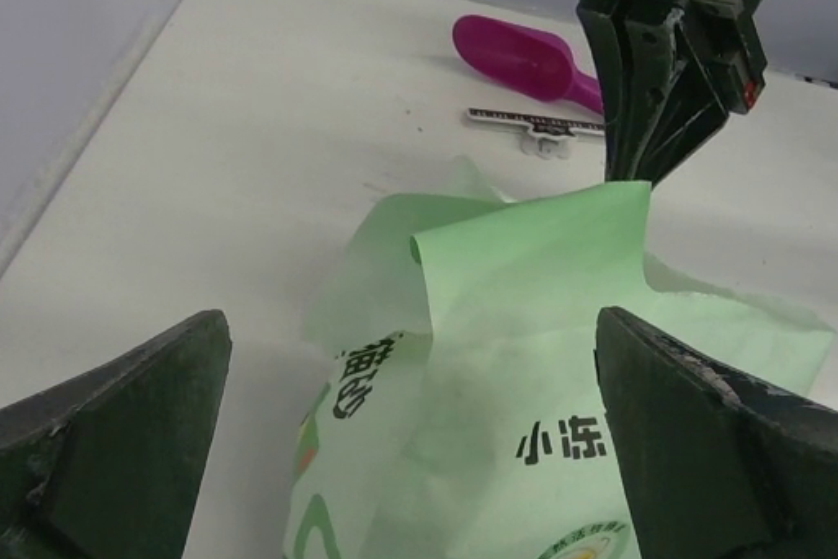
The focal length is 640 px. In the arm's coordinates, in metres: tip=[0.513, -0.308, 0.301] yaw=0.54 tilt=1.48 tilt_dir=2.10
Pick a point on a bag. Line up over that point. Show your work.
Bag: pixel (461, 500)
Spot straight below the gripper: (369, 539)
Offset right in the image: about 0.021 m
Offset up in the image: about -0.028 m, after correcting for the viewing angle (in raw pixels, the point is above the landing spot)
Image right, in the arm's axes = (cos(yaw), sin(yaw)) = (cos(0.54), sin(0.54)) = (0.858, 0.514)
Image up, in the arm's axes = (-sin(yaw), cos(yaw)) = (-0.514, 0.858)
Move = offset right * image right + offset up * image up = 0.021 * (0.858, 0.514) + (-0.028) * (-0.514, 0.858) = (0.032, -0.013) m
New position = tip + move = (0.513, -0.308) + (0.032, -0.013) = (0.545, -0.321) m
Length of the move = sqrt(0.032^2 + (-0.013)^2) = 0.035 m
Lined up to begin with (within 0.02 m)? 0.035 >= 0.02, so no
